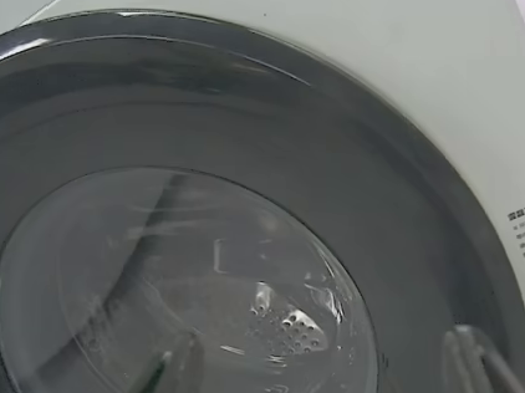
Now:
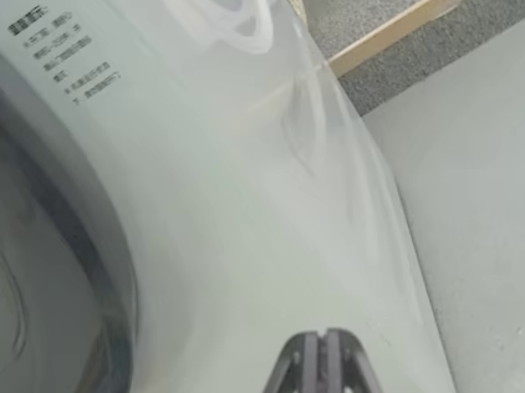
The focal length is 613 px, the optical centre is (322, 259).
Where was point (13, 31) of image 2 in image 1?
[510, 217]
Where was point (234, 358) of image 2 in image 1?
out of view
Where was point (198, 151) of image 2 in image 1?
out of view
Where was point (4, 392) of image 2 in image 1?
out of view
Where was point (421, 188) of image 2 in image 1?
out of view
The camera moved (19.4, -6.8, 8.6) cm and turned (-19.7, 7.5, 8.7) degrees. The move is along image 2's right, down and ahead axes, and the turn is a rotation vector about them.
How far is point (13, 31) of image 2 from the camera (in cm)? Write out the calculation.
Match in image 1: (510, 217)
Lens distortion: small
Without the rotation = (510, 217) rotated by (19.7, -7.5, -8.7) degrees = (412, -28)
Parallax in x = 412 − 13 = 399 px
Pixels from centre = 412 − 322 = 90 px
Depth = (focal length × move right − pixels from centre × move ahead) / parallax = (613 × 19.4 − 90 × 8.6) / 399 = (11892.2 − 774) / 399 = 11118.2 / 399 = 27.9 cm
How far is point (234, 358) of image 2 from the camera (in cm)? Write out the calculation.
Match in image 1: out of view, so can't triangulate
Depth ≈ 43.6 cm
